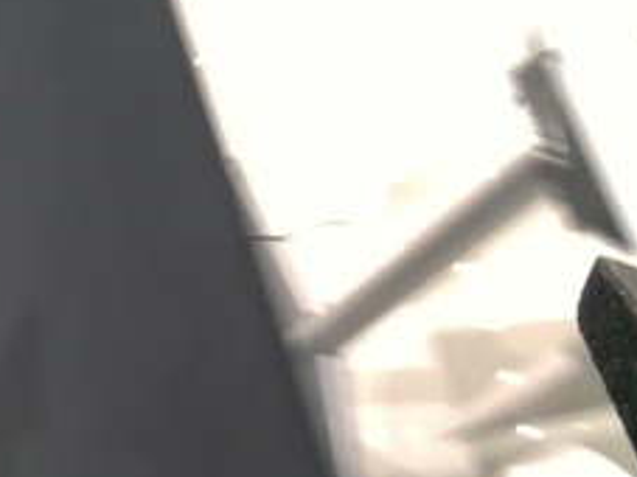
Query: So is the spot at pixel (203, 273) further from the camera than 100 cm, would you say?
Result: No
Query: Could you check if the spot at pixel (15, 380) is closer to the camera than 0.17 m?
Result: No
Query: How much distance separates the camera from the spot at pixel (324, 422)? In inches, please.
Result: 17.8 in
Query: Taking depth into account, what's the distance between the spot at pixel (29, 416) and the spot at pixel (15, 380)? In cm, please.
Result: 1.8 cm
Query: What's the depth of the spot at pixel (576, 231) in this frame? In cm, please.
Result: 61.0 cm
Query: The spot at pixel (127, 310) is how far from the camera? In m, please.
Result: 0.428 m
